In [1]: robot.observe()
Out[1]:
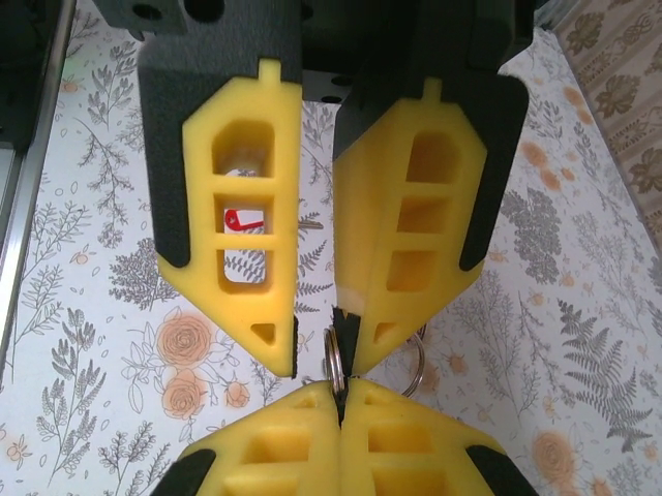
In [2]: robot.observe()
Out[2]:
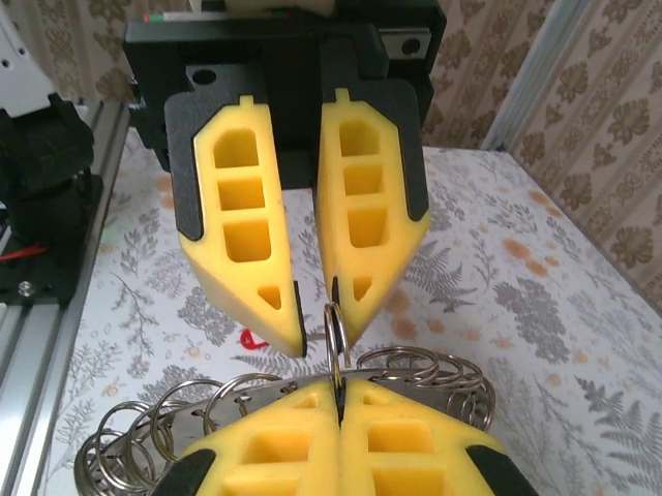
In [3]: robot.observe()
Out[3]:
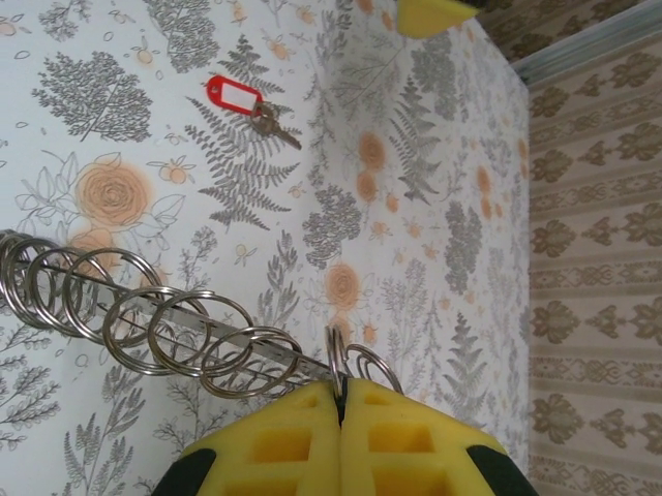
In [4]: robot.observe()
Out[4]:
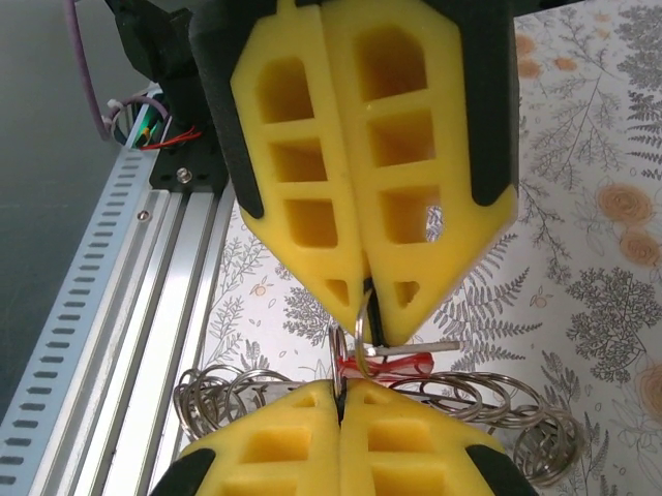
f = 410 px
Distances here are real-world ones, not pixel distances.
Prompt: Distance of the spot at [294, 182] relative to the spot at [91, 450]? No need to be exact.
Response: 280 mm

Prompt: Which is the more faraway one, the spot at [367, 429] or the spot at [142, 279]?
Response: the spot at [142, 279]

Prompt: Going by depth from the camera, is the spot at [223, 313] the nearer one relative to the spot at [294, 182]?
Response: no

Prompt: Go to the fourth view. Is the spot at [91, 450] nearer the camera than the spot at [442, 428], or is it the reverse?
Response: the spot at [442, 428]

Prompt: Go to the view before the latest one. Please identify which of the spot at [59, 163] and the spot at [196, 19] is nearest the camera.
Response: the spot at [59, 163]

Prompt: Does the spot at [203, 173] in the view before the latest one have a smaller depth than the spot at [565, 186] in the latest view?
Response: yes

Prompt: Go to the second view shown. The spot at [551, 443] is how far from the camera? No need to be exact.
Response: 380 mm

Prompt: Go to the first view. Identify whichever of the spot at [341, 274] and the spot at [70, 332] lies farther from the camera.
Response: the spot at [70, 332]

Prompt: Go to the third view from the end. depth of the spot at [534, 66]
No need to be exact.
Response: 771 mm

